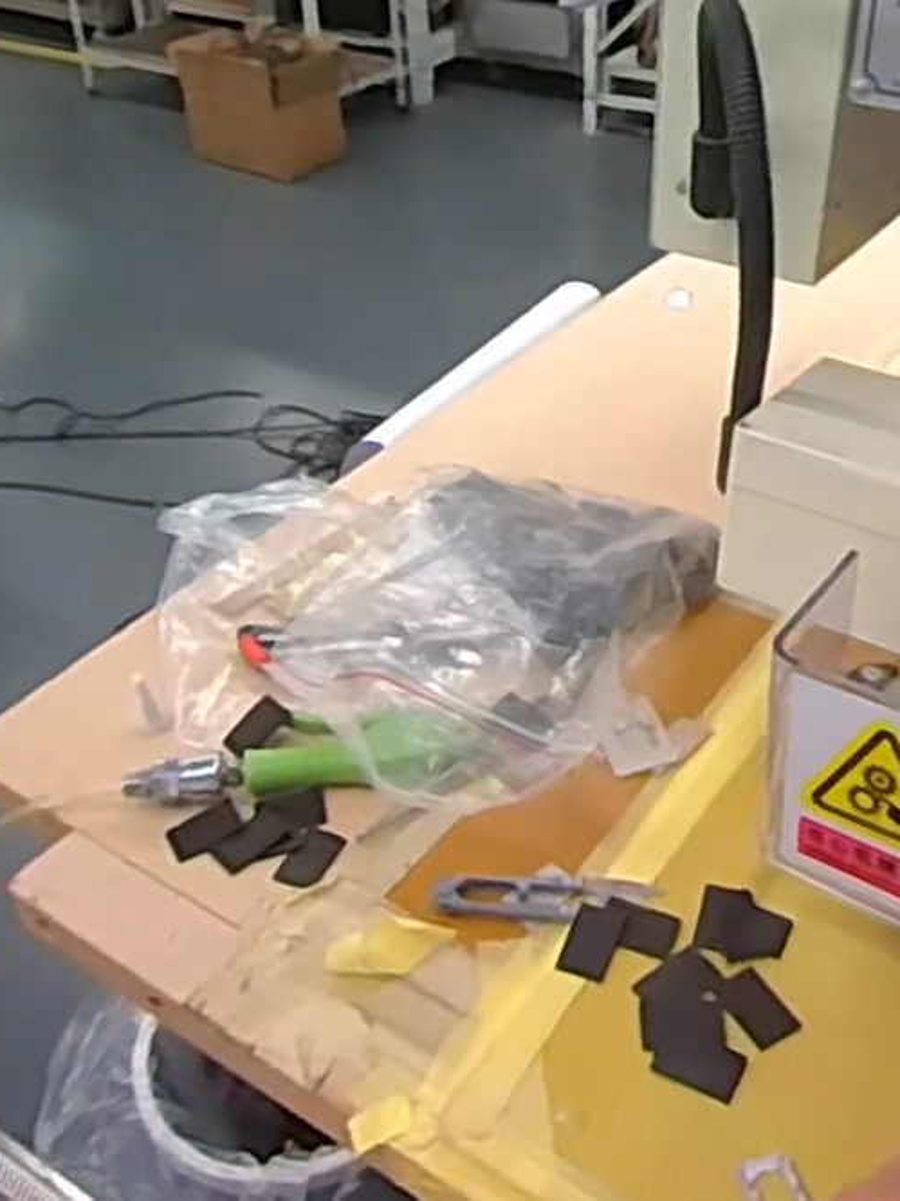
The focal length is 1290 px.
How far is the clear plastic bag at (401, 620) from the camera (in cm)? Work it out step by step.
Endpoints: (164, 515), (703, 602)
Real span ≈ 30.3 cm
Apparent span = sqrt((703 - 164)^2 + (602 - 515)^2) = 546 px
Depth = focal length * real span / apparent span = 1290 * 30.3 / 546 = 71.6 cm
